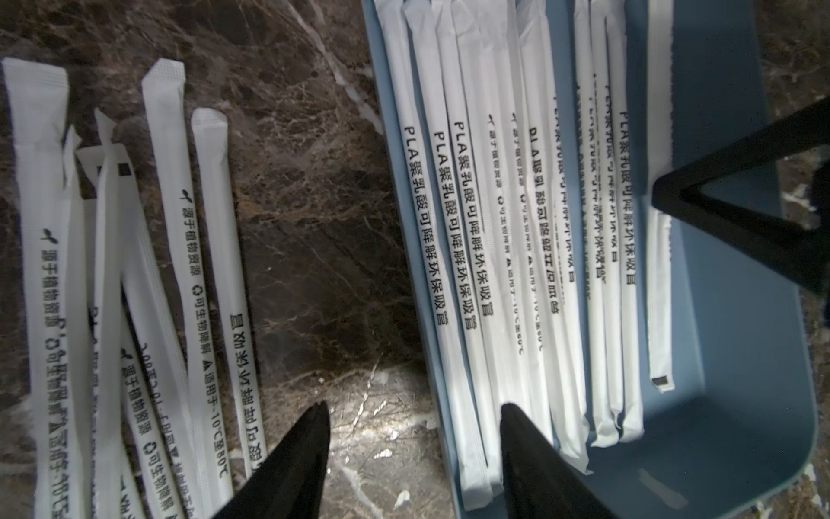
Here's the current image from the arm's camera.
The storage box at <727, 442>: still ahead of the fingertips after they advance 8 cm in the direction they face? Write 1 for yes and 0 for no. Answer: 0
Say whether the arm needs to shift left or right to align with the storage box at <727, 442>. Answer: Right.
